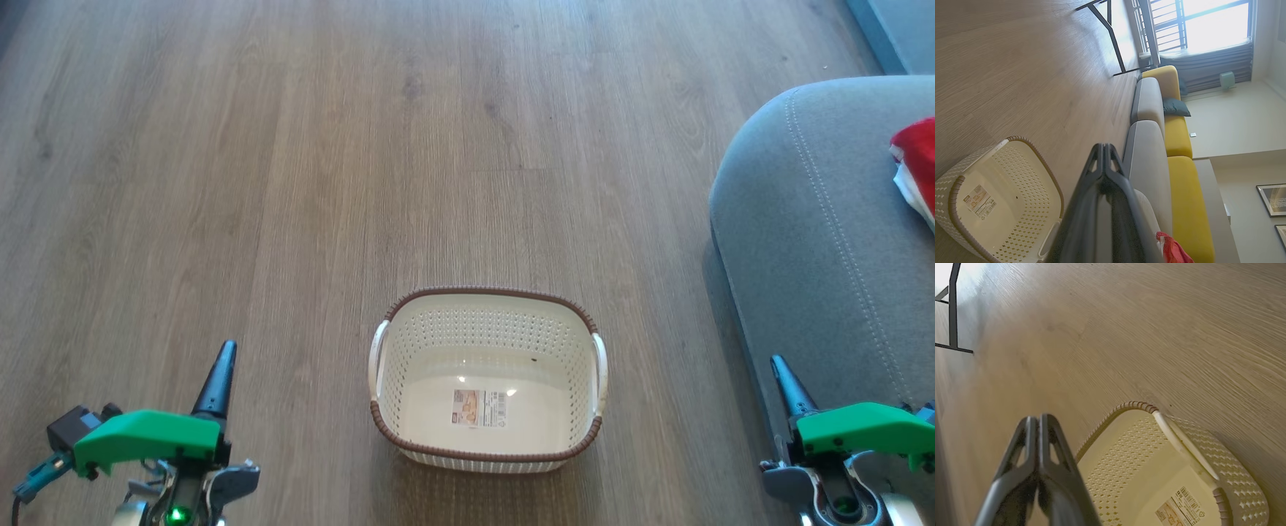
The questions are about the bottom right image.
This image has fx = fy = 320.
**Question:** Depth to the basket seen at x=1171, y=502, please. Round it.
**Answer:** 22 in.

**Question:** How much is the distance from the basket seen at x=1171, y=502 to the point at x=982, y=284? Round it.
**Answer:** 55 in.

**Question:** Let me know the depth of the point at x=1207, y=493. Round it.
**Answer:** 20 in.

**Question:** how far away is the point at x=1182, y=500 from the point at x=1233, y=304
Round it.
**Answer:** 12 in.

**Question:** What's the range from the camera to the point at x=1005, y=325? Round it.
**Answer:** 48 in.

